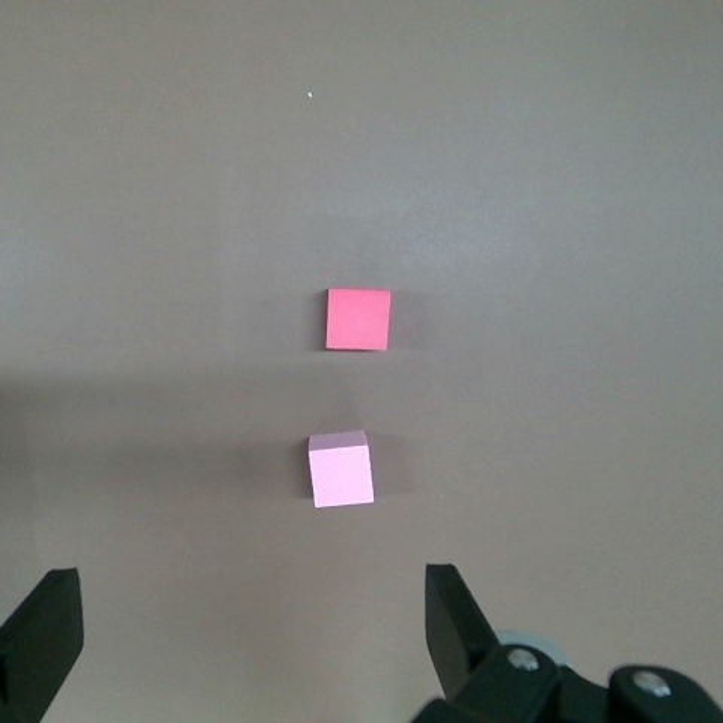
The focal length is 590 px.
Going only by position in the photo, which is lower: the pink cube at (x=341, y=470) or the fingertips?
The fingertips
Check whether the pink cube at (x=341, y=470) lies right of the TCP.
Yes
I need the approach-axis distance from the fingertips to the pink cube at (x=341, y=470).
415 mm
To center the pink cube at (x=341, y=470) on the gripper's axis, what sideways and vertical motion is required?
63 mm right, then 97 mm down
